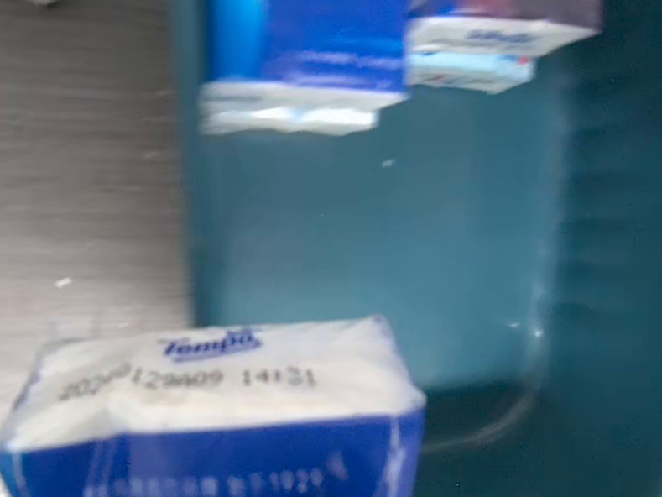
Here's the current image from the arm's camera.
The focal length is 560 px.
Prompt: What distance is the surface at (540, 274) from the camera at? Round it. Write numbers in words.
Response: Twenty-four centimetres.

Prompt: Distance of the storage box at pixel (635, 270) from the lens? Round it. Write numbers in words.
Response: Twenty centimetres.

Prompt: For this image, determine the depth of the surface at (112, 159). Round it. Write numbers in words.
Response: Eighteen centimetres.

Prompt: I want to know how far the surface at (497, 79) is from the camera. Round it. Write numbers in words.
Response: Twenty-one centimetres.

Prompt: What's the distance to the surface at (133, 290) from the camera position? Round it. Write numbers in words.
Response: Nineteen centimetres.

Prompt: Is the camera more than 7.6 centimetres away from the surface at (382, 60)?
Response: Yes.

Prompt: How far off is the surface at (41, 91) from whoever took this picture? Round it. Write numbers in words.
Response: Seventeen centimetres.

